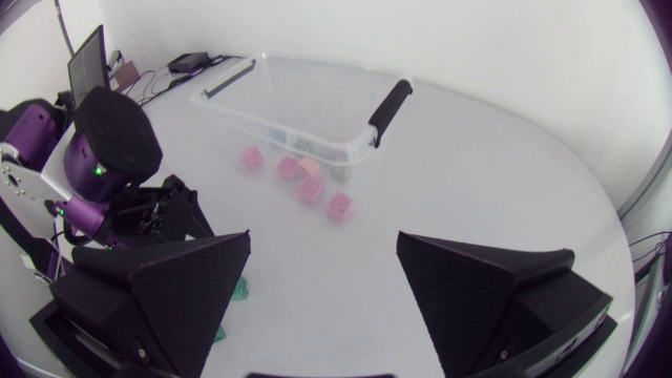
1. Give me the depth of point [229, 63]. Round it.
34 in.
2. Does the gap between the lens and point [187, 166] exceed 40 in?
Nope.
3. Depth of point [179, 146] from the viewer? Round it.
21 in.
4. What's the range from the camera to point [525, 242]? Round it.
11 in.
5. ok so point [503, 198] and point [422, 79], which one is further away from the camera in this shot
Point [422, 79].
